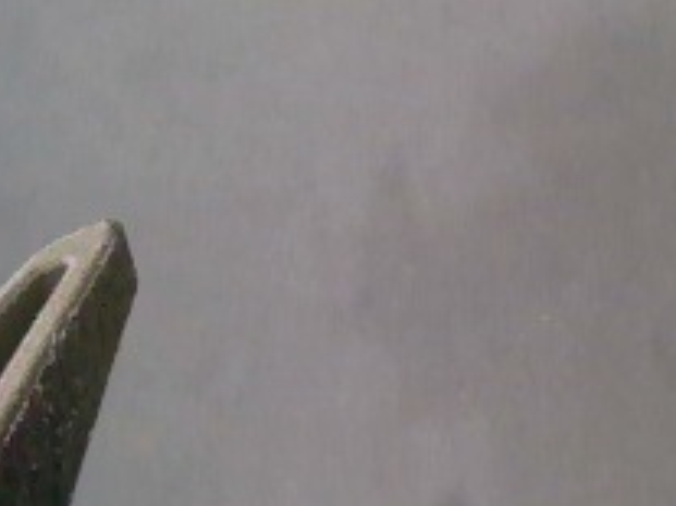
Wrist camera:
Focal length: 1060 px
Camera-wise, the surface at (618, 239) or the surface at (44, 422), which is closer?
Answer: the surface at (44, 422)
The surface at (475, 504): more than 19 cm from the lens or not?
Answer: yes
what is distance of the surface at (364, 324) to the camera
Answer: approx. 31.3 cm
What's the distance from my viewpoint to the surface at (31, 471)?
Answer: approx. 9.6 cm
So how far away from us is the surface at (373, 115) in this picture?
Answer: approx. 32.9 cm
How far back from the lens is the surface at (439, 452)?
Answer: approx. 29.5 cm
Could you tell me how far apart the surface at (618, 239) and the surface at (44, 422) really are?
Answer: approx. 22.4 cm
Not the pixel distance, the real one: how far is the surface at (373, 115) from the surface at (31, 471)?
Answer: approx. 24.5 cm
